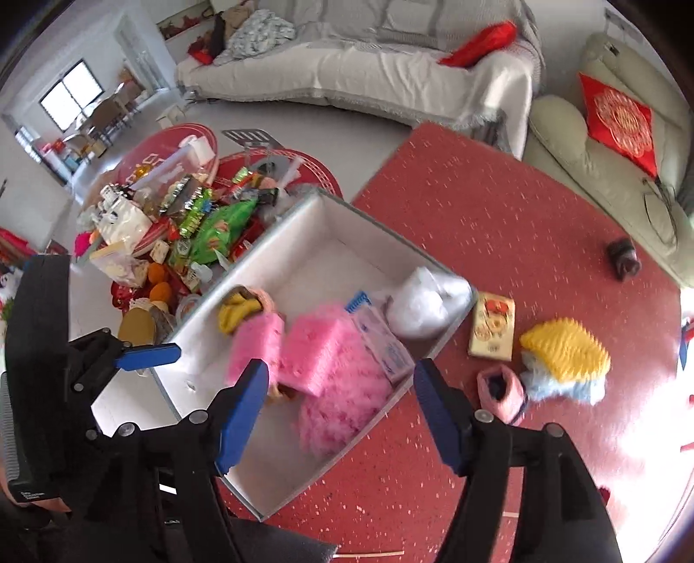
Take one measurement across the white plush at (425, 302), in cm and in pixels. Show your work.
Physical size ≈ 5.5 cm
Edges: (404, 281), (449, 326)
Size in pixels = √((449 - 404)² + (326 - 281)²) = 64 px
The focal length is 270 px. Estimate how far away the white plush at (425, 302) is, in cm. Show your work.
Depth = focal length × physical size / size in pixels = 270 × 5.5 / 64 = 23.2 cm
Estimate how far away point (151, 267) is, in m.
0.60
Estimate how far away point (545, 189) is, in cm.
35.1
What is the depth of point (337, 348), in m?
0.24
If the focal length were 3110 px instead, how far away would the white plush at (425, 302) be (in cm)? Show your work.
Depth = focal length × physical size / size in pixels = 3110 × 5.5 / 64 = 267.3 cm
